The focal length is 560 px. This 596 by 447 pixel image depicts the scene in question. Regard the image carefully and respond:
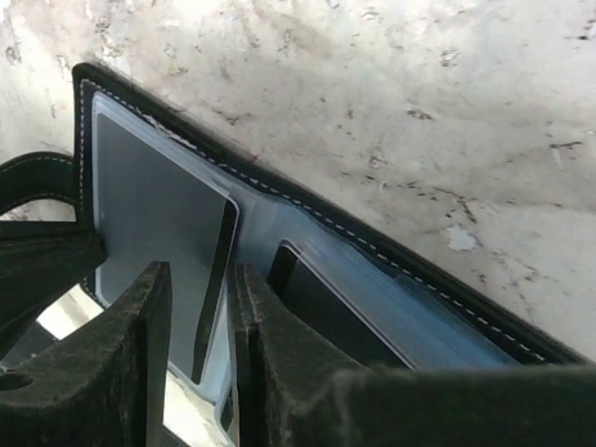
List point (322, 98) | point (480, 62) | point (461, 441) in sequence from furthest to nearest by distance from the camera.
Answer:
1. point (322, 98)
2. point (480, 62)
3. point (461, 441)

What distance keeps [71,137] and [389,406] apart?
0.569 ft

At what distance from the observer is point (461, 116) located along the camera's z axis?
107 mm

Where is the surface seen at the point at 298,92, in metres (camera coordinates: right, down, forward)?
(0.000, -0.029, 0.124)

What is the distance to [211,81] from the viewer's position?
0.136m

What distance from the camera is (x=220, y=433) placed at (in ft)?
0.703

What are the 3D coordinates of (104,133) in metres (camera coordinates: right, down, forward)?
(-0.057, -0.027, 0.159)

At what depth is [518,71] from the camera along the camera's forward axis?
3.89 inches

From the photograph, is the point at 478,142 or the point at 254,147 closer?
the point at 478,142

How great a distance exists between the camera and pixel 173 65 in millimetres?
141

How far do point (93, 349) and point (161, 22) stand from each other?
0.088 m

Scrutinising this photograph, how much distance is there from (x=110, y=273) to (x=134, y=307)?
90 mm

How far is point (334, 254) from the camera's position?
0.423 ft

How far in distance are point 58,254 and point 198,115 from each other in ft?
0.230

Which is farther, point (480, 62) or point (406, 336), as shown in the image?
point (406, 336)

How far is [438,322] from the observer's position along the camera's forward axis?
0.120 meters

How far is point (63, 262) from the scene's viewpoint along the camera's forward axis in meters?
0.173

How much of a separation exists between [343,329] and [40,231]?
0.104 metres

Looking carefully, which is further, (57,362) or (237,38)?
(237,38)

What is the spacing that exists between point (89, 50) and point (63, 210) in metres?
0.070

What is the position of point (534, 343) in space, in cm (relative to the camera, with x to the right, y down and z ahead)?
(4.6, 2.4, 11.7)

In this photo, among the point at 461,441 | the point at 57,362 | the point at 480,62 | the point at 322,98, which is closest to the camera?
the point at 461,441

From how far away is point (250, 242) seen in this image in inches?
5.60
